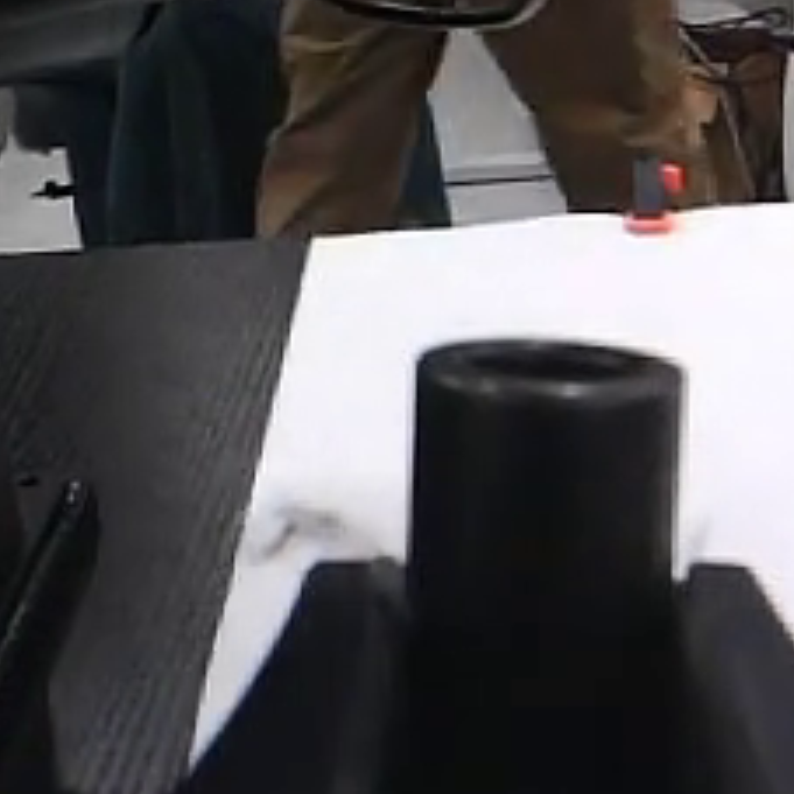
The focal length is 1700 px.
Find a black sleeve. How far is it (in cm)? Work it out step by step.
Location: (540, 589)
Endpoints: (404, 619), (677, 636)
Size in pixels = √((677 - 404)² + (636 - 619)²) = 274 px
True size ≈ 1.8 cm
Depth = focal length × true size / size in pixels = 1700 × 1.8 / 274 = 11.2 cm
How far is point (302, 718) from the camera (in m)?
0.098
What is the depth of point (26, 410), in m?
0.528
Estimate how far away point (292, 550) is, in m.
0.440
